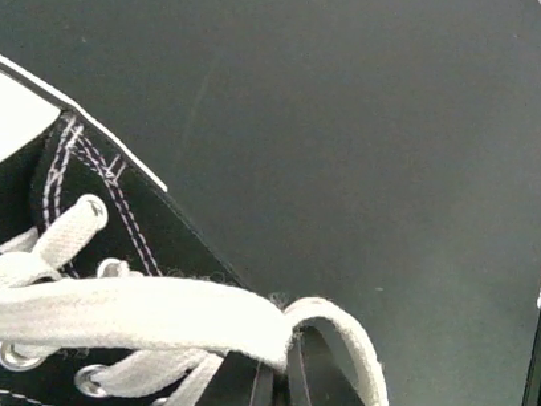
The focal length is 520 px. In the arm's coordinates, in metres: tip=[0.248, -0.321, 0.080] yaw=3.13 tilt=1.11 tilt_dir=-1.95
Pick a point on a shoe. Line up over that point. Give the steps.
Shoe: pixel (52, 335)
Where the gripper would land: (126, 399)
Error right in the picture ≈ -0.035 m
Error up in the picture ≈ 0.004 m
Picture right, in the arm's axes = (cos(yaw), sin(yaw)) = (cos(3.13), sin(3.13)) = (-1.000, 0.012)
Picture up, in the arm's axes = (-sin(yaw), cos(yaw)) = (-0.012, -1.000)
Move = error right · picture right + error up · picture up = -0.035 · (-1.000, 0.012) + 0.004 · (-0.012, -1.000) = (0.035, -0.004) m
Goal = tip + move = (0.248, -0.321) + (0.035, -0.004) = (0.283, -0.325) m
Length of the move = √(0.035² + (-0.004)²) = 0.035 m
Lined up to begin with (within 0.02 m)? 0.035 ≥ 0.02, so no
